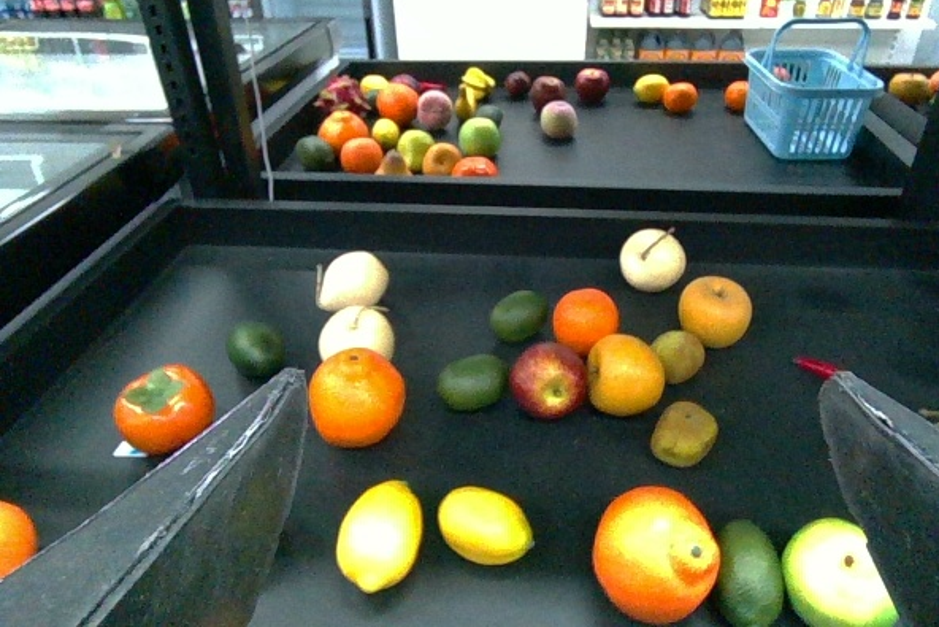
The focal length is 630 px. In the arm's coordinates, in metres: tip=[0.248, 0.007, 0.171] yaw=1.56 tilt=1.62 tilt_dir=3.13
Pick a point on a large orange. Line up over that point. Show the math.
Large orange: at (657, 551)
Going straight down, the gripper lands: below the image
Offset right in the image ~ 0.091 m
Offset up in the image ~ 0.231 m
Image right, in the arm's axes = (cos(yaw), sin(yaw)) = (cos(1.56), sin(1.56)) = (0.011, 1.000)
Image up, in the arm's axes = (-sin(yaw), cos(yaw)) = (-1.000, 0.011)
Move = offset right * image right + offset up * image up = 0.091 * (0.011, 1.000) + 0.231 * (-1.000, 0.011) = (-0.230, 0.094) m
Target = tip + move = (0.248, 0.007) + (-0.230, 0.094) = (0.018, 0.101) m
Distance to move = sqrt((-0.230)**2 + 0.094**2) = 0.248 m
Lined up to begin with (within 0.02 m)? 0.248 >= 0.02, so no
